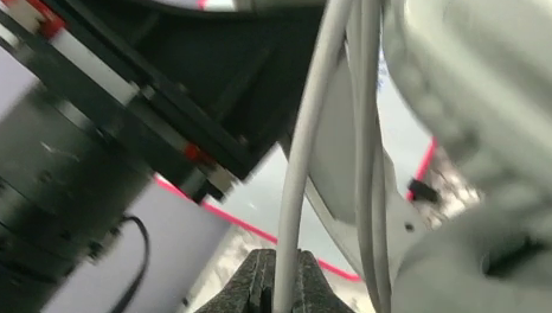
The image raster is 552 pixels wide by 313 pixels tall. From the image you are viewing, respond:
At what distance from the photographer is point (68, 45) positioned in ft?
0.562

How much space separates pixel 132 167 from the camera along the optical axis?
188mm

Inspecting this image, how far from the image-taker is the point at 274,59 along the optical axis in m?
0.204

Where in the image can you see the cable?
(316,110)

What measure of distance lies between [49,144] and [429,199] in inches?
17.02

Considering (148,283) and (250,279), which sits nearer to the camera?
(250,279)

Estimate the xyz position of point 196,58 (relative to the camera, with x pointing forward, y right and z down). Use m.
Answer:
(0.192, -0.029, -0.035)

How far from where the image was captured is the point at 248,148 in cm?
19.6

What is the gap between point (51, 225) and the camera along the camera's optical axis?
7.05 inches

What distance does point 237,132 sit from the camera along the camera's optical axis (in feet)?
0.645

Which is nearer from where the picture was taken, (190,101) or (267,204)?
(190,101)

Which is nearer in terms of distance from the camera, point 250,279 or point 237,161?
point 250,279

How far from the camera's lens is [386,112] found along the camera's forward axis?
21.77 inches

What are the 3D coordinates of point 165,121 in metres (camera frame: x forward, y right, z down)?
(0.181, -0.038, -0.012)

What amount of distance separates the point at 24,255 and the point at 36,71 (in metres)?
0.062

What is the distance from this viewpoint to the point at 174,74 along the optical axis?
18.9 cm

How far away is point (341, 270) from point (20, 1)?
42.8 cm

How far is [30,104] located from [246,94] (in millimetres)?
75
